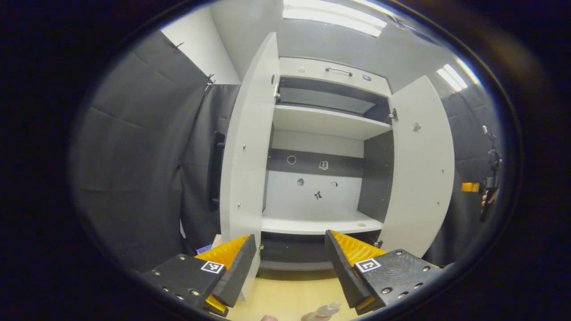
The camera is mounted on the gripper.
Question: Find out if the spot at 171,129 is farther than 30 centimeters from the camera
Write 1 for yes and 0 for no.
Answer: 1

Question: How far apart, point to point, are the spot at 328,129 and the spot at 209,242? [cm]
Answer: 116 centimeters

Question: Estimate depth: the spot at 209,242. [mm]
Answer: The depth is 803 millimeters.

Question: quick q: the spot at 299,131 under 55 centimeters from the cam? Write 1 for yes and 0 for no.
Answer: 0

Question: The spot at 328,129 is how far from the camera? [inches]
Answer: It's about 24 inches away.

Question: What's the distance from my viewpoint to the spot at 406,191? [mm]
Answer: Roughly 357 millimeters.

